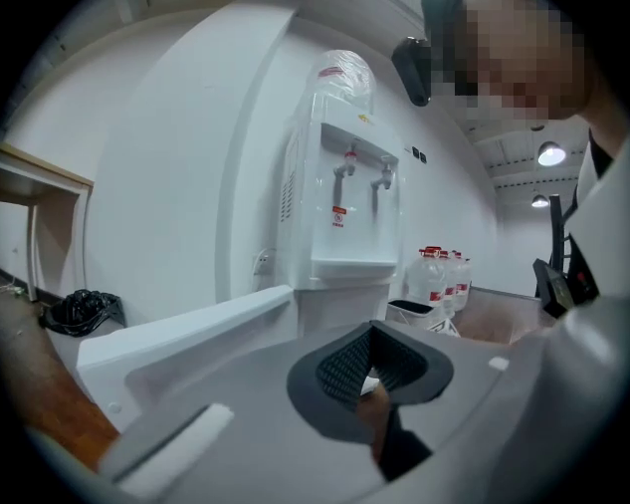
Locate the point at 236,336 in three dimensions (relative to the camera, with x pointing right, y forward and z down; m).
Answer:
(-0.116, 0.190, 0.124)

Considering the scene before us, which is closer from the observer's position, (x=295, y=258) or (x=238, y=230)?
(x=295, y=258)

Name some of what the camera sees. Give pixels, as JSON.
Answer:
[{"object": "open door", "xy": [184, 336]}]

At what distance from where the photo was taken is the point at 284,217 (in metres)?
0.421

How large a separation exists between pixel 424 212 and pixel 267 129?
127.7cm

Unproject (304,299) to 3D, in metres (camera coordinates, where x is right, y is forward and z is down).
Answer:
(-0.022, 0.298, 0.097)

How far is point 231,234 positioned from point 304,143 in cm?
46.7

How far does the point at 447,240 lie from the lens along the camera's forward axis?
125.5 cm

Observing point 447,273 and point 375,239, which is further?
point 447,273

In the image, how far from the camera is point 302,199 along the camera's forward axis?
26.8 centimetres

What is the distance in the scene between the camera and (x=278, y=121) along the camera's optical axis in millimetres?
602

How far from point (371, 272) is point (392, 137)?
390 millimetres

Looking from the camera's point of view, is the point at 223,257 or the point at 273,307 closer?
the point at 273,307

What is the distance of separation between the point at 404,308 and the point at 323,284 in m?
0.772

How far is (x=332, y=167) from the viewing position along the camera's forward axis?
314mm

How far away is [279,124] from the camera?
0.606m

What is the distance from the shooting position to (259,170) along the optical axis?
596 millimetres

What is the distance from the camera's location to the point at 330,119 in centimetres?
26.8
